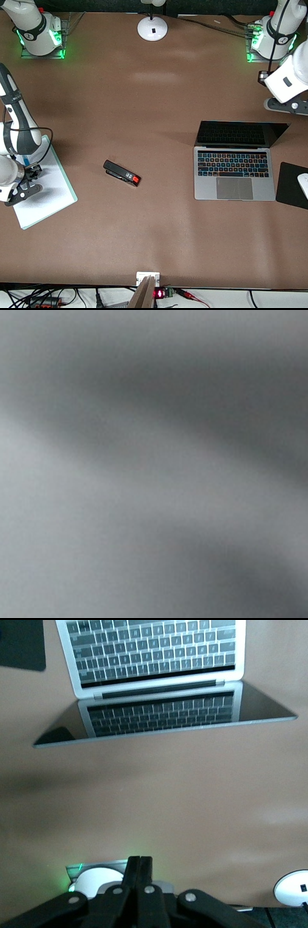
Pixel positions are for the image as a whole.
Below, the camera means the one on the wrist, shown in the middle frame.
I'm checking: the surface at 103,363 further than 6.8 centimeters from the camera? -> yes
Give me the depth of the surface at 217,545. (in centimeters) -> 14.8 centimeters.
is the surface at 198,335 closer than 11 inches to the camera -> yes
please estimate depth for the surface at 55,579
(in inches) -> Around 6.3 inches.
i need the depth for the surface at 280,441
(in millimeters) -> It's about 138 millimeters away.
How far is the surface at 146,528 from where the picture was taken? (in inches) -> I'd estimate 5.9 inches.
